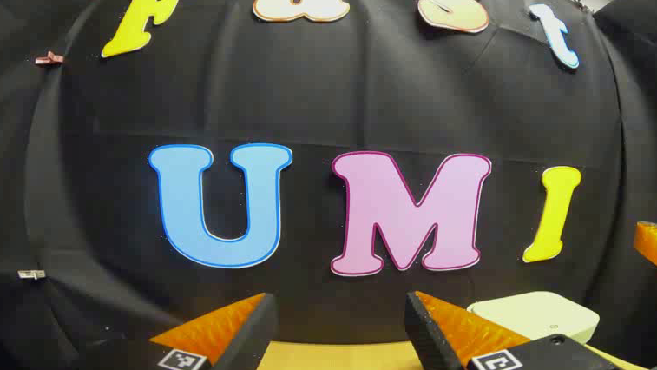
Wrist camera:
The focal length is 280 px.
Question: What distance is pixel <423, 246> from the camera at? Tell me briefly.
Answer: Estimated at 23.0 inches.

Question: Pixel <409, 26> to pixel <423, 246>, how far? Tell me briefly.
Answer: Estimated: 23.0 inches.

Question: Find the depth of pixel <551, 193>. Tell me briefly.
Answer: 22.4 inches.

